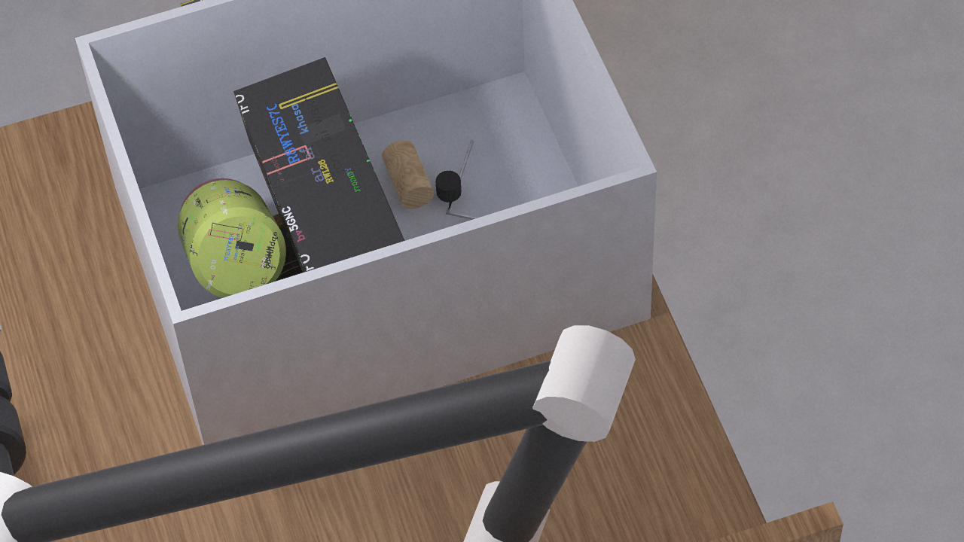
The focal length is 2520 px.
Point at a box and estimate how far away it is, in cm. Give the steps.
Location: (316, 166)
Edges: (268, 186), (364, 147)
Apparent size = sqrt((364 - 268)^2 + (186 - 147)^2) = 104 px
Physical size ≈ 8.4 cm
Distance = focal length * physical size / apparent size = 2520 * 8.4 / 104 = 203.5 cm
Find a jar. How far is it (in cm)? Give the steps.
Location: (230, 237)
Edges: (186, 253), (272, 218)
Apparent size = sqrt((272 - 186)^2 + (253 - 218)^2) = 93 px
Physical size ≈ 7.5 cm
Distance = focal length * physical size / apparent size = 2520 * 7.5 / 93 = 203.2 cm
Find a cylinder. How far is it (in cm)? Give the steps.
Location: (407, 174)
Edges: (394, 142), (420, 205)
Apparent size = sqrt((420 - 394)^2 + (205 - 142)^2) = 68 px
Physical size ≈ 6.2 cm
Distance = focal length * physical size / apparent size = 2520 * 6.2 / 68 = 229.8 cm
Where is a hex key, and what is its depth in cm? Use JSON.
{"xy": [460, 175], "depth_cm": 226.8}
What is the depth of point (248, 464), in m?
1.78
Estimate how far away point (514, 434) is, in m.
2.13
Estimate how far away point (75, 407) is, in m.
2.15
